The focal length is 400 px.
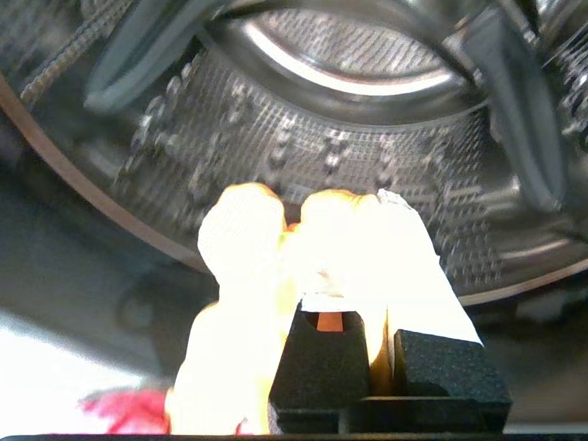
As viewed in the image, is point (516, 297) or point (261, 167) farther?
point (261, 167)

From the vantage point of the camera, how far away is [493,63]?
0.511 m

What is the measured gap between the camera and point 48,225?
0.289m

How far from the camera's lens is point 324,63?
636 mm

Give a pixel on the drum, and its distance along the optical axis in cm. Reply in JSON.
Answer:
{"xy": [341, 121], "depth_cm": 65.7}

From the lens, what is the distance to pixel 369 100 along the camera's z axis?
2.121 ft

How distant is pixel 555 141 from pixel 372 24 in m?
0.316

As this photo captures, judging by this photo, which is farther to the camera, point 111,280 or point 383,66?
point 383,66

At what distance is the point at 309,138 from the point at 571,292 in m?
0.456

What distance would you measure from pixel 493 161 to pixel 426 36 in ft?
0.714

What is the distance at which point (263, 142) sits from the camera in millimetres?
610

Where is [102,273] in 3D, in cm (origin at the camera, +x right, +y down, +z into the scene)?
(-14.4, 4.0, 31.3)

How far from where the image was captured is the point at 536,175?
0.400 metres

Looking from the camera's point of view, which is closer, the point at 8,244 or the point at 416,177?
the point at 8,244

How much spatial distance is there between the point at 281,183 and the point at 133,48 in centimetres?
24.2

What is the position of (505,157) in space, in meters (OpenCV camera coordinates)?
(0.264, -0.079, 0.472)

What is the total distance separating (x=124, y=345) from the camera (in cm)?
30.6

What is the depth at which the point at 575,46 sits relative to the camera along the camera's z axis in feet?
1.498
